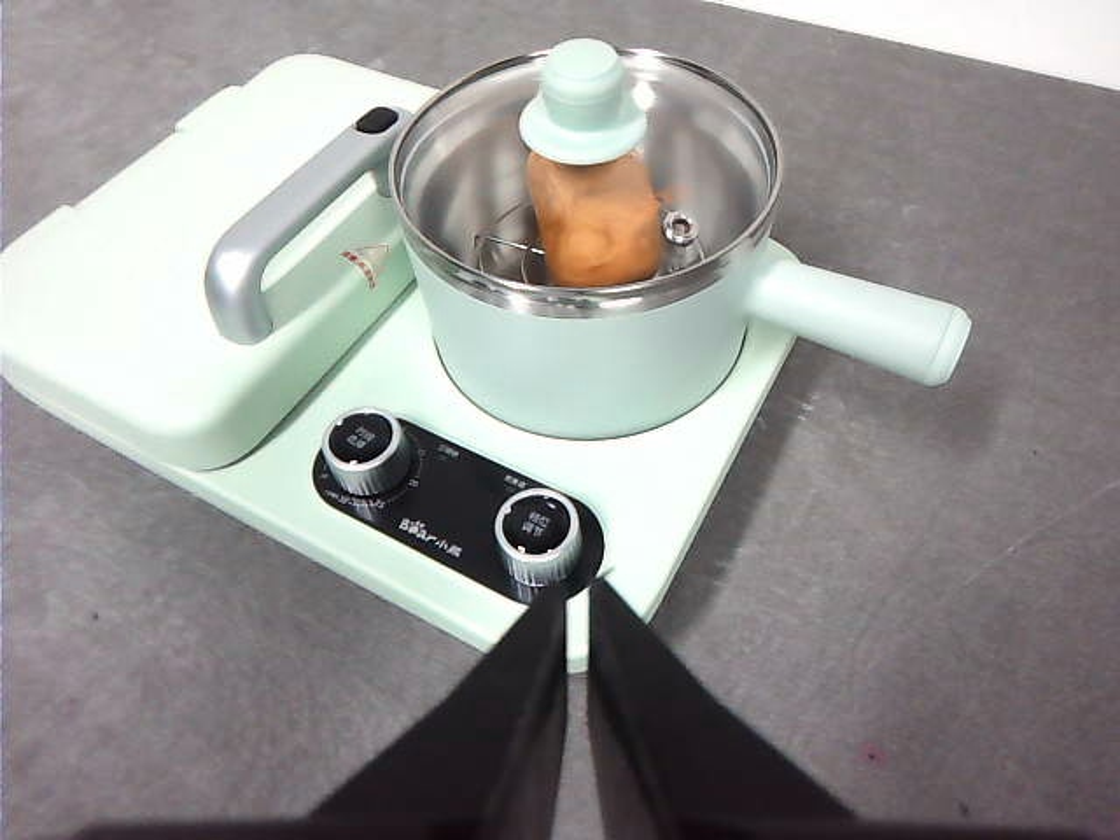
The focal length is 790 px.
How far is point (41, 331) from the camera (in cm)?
35.4
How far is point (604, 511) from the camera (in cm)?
32.9
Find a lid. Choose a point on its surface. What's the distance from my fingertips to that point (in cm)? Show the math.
Where the fingertips would meet: pixel (580, 606), depth: about 12.3 cm
Lid: pixel (585, 118), depth: about 29.3 cm
Forward = object depth - fingertip depth = 29.3 - 12.3 = 17.0 cm
Right of the fingertips: about 0.3 cm
Down from the fingertips: about -14.1 cm
Straight-line distance = sqrt(forward^2 + right^2 + down^2) = sqrt(17.0^2 + 0.3^2 + (-14.1)^2) = 22.1 cm
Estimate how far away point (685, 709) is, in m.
0.08
